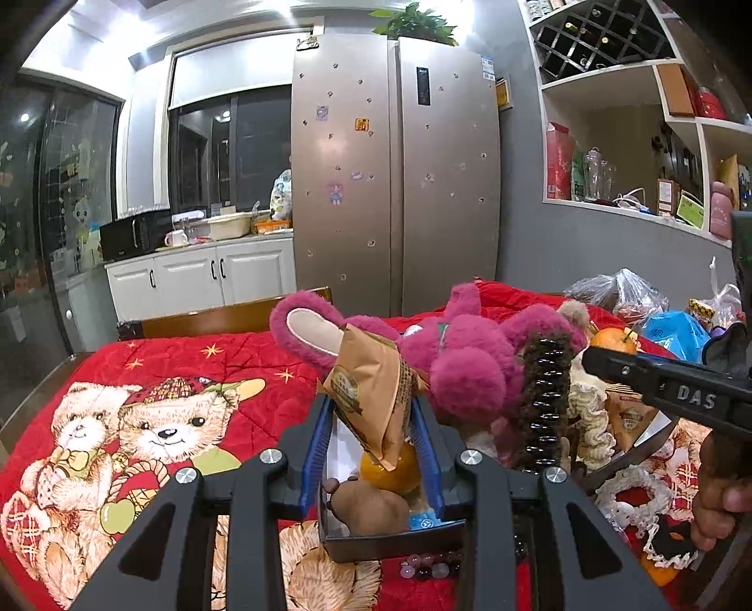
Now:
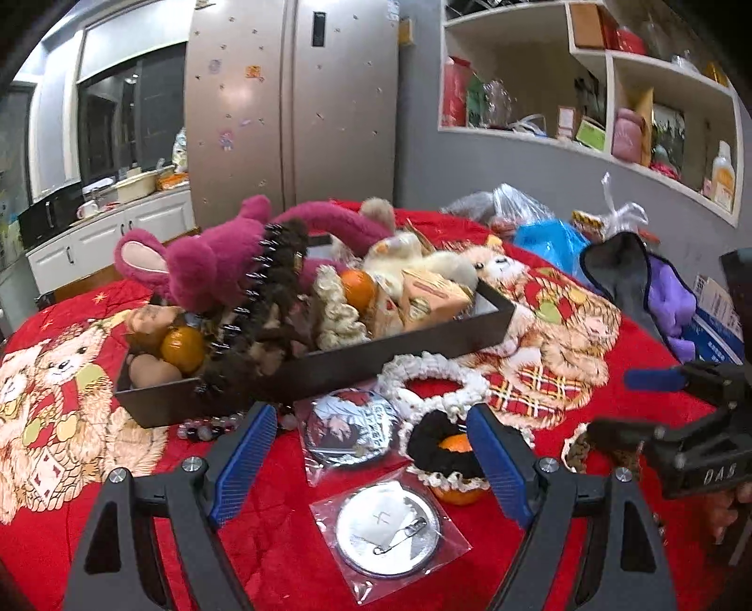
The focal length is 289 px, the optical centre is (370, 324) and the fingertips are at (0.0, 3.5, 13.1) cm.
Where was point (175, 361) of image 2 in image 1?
[386, 485]
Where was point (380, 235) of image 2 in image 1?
[581, 342]
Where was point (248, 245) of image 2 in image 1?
[509, 357]
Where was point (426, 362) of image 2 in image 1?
[632, 475]
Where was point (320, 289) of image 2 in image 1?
[589, 415]
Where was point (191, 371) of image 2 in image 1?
[408, 495]
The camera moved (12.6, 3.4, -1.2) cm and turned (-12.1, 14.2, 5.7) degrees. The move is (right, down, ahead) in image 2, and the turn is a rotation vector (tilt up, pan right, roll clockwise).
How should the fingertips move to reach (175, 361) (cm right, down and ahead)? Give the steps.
In image 1: (386, 485)
Lens distortion: too large to triangulate
Estimated depth ≈ 17.7 cm
Right of the camera ≈ -14.4 cm
Down from the camera ≈ 2.8 cm
Offset = (right, down, depth) − fingertips = (-14.4, 2.8, 17.7) − (0.0, 3.5, 13.1) = (-14.4, -0.7, 4.6) cm
If I closed now, would that point be between the fingertips? no
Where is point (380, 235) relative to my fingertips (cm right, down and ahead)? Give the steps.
In image 1: (581, 342)
Lens distortion: too large to triangulate
Estimated depth ≈ 26.6 cm
Right of the camera ≈ 1.0 cm
Down from the camera ≈ -8.5 cm
Offset = (right, down, depth) − fingertips = (1.0, -8.5, 26.6) − (0.0, 3.5, 13.1) = (1.0, -12.0, 13.5) cm
If I closed now, would that point be between the fingertips? no
